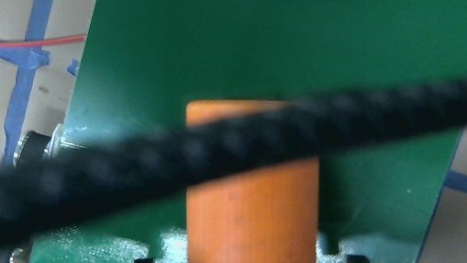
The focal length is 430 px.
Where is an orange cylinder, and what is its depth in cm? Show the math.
Location: (250, 220)
Edge pixels: (188, 250), (315, 250)
Apparent span = 315 − 188 = 127 px
Physical span ≈ 4.2 cm
Distance = focal length × physical span / apparent span = 430 × 4.2 / 127 = 14.2 cm
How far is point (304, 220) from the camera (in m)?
0.14
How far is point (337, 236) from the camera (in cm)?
17.0
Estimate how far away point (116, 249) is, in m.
0.17
